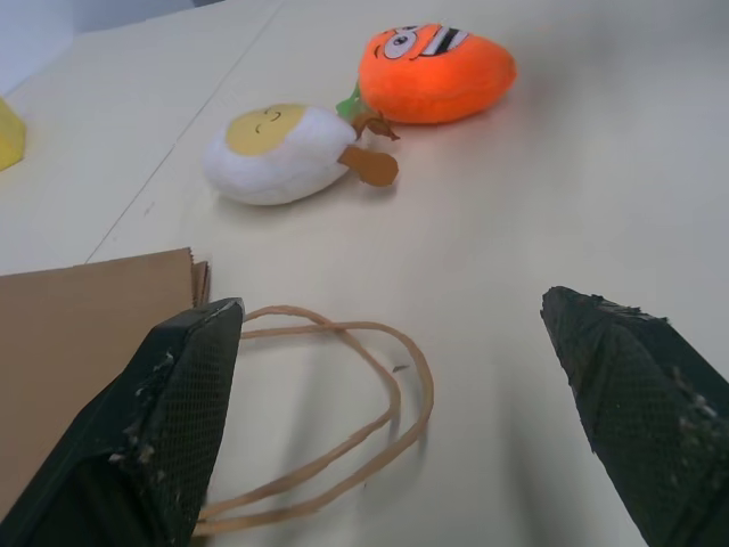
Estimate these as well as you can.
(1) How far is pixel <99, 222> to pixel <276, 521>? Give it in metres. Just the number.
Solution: 0.255
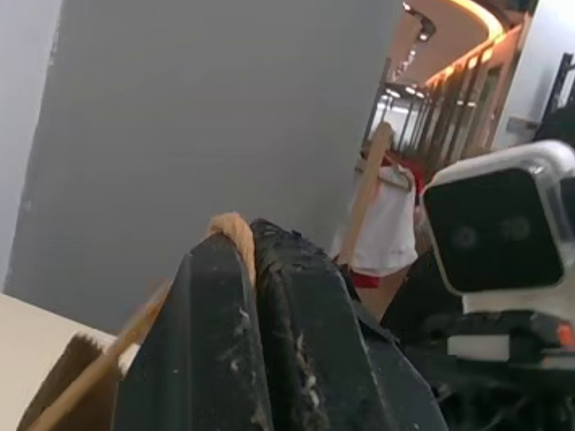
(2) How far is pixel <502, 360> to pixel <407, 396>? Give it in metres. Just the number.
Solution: 0.134
